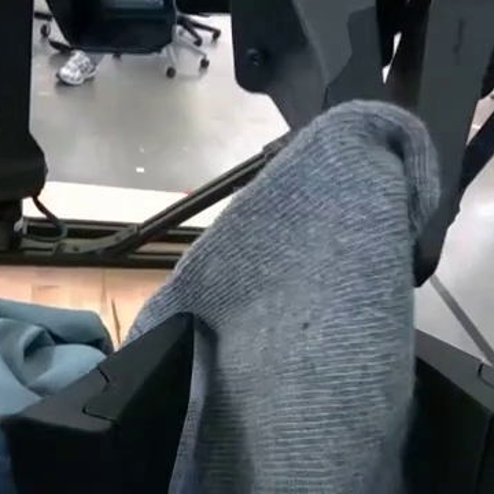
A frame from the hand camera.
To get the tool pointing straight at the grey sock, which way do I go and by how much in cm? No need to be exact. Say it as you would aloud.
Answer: Zero centimetres right, then two centimetres up
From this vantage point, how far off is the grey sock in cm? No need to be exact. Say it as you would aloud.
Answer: Eight centimetres
